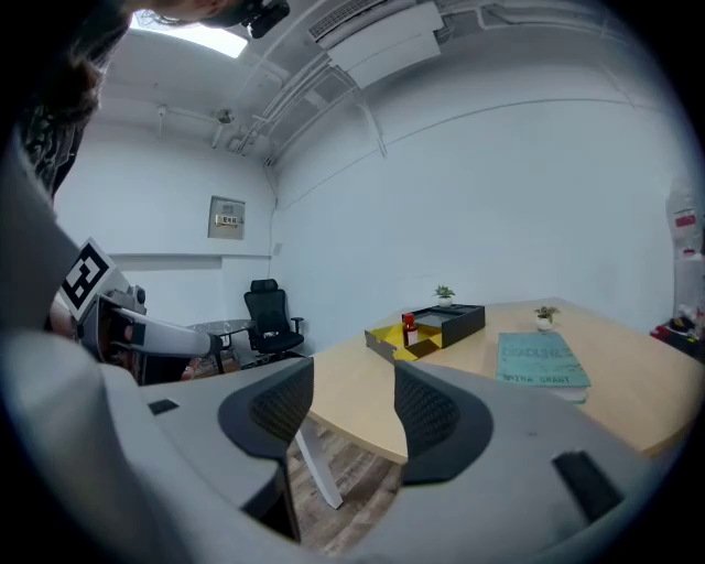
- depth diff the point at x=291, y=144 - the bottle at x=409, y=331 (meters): 1.5
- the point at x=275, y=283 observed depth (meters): 2.1
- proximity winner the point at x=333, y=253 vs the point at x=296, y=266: point at x=333, y=253
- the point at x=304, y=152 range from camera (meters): 1.9
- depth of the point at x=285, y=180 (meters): 2.2
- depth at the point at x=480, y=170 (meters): 0.8
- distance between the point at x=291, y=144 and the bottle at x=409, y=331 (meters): 2.8
